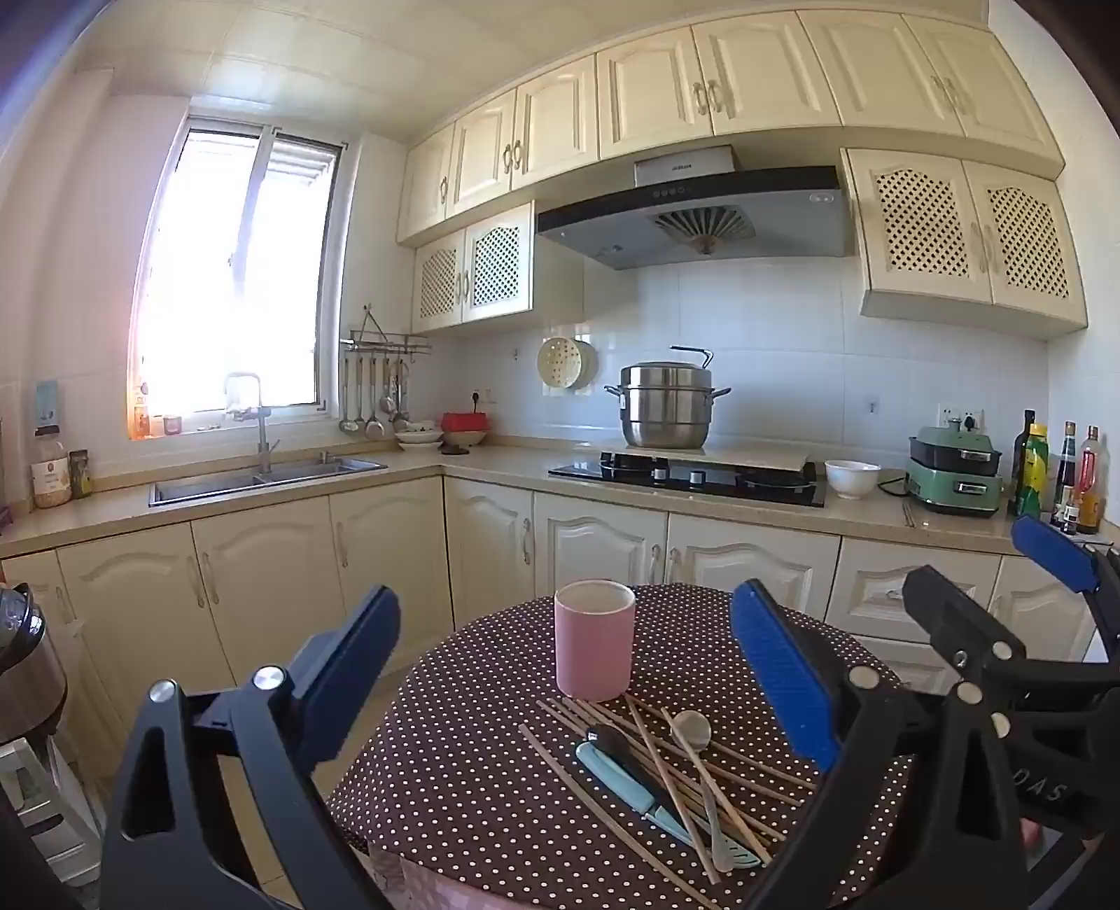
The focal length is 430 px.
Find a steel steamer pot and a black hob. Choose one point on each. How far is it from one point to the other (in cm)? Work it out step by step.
Steel steamer pot: pixel (666, 406), depth ≈ 117.2 cm
Black hob: pixel (687, 477), depth ≈ 112.1 cm
Offset in the image plane ≈ 20.1 cm
Depth offset = 117.2 - 112.1 = 5.1 cm
Distance = √(offset in the image plane² + depth offset²) = √(20.1² + 5.1²) = 20.7 cm
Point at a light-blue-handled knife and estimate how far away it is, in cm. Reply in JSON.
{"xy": [617, 778], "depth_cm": 27.9}
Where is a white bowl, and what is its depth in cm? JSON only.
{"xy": [850, 478], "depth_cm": 86.2}
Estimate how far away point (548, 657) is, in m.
0.483
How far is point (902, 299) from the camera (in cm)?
80.7
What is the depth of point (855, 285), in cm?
107.0
